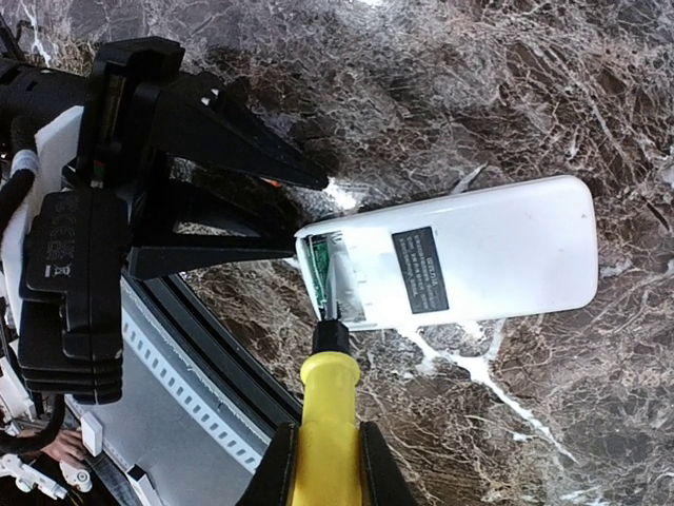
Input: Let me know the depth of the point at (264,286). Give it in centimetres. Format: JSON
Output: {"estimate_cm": 20.6}
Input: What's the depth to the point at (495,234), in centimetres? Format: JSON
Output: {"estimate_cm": 12.8}
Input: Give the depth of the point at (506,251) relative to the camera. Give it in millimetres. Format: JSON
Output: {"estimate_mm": 128}
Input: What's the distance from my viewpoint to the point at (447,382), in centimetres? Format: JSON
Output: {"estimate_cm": 17.7}
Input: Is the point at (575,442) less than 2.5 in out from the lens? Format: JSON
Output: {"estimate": false}
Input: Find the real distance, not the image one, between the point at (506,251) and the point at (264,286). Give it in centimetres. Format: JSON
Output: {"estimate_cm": 13.2}
